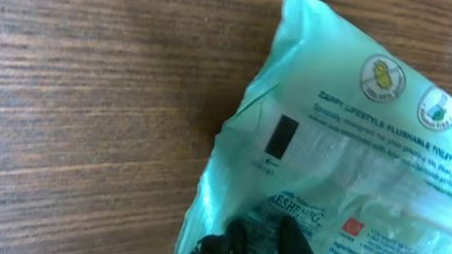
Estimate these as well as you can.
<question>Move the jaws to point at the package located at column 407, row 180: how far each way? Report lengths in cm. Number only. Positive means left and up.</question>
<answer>(-4.2, 1.6)</answer>
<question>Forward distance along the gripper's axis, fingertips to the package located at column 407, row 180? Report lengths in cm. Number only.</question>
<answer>0.6</answer>
